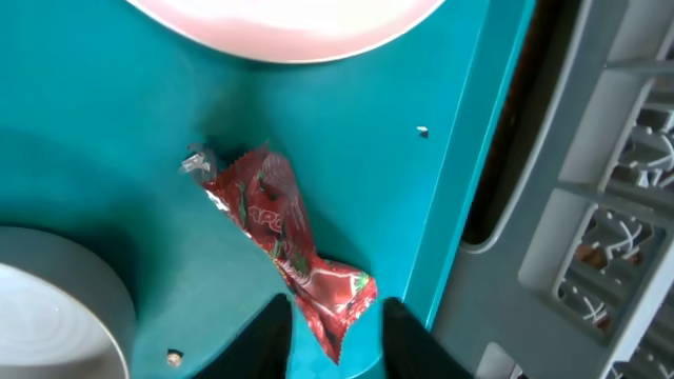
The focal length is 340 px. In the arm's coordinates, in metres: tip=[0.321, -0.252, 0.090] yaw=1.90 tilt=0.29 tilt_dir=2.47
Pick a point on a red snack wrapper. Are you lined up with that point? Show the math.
Red snack wrapper: at (284, 237)
Going straight down, the gripper lands at: (299, 219)
Offset right in the picture ≈ -0.008 m
Offset up in the picture ≈ 0.002 m
Picture right, in the arm's axes = (cos(yaw), sin(yaw)) = (cos(1.90), sin(1.90)) = (-0.323, 0.946)
Picture up, in the arm's axes = (-sin(yaw), cos(yaw)) = (-0.946, -0.323)
Move = offset right × picture right + offset up × picture up = -0.008 × (-0.323, 0.946) + 0.002 × (-0.946, -0.323) = (0.001, -0.008) m
New position = tip + move = (0.321, -0.252) + (0.001, -0.008) = (0.322, -0.260) m
Distance to move = √(0.001² + (-0.008)²) = 0.008 m
Lined up (within 0.02 m)? 0.008 < 0.02, so yes
